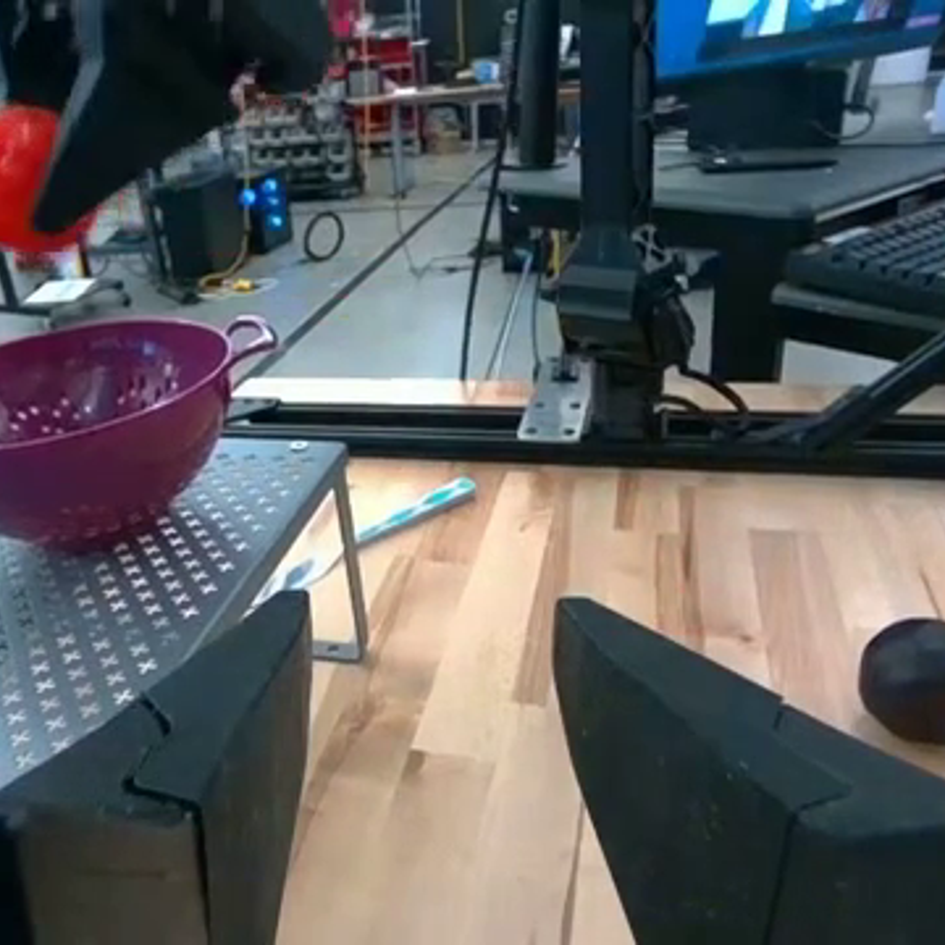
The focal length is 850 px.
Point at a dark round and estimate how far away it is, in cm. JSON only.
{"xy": [930, 678], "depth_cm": 37.8}
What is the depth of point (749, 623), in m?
0.486
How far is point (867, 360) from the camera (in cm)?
81.5
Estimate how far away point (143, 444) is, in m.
0.329
